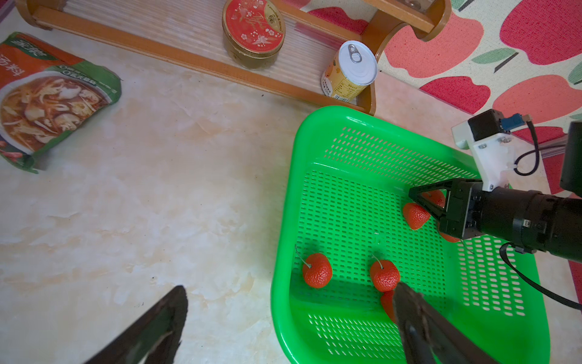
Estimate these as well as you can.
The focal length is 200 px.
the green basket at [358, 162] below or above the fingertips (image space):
above
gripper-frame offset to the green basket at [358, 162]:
right 112 millimeters, then down 36 millimeters, then forward 237 millimeters
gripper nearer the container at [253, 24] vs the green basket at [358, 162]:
the green basket
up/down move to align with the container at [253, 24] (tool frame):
up 145 millimeters
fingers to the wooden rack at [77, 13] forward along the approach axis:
287 millimeters
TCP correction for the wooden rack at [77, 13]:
left 292 millimeters, then up 153 millimeters
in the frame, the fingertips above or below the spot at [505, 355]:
above
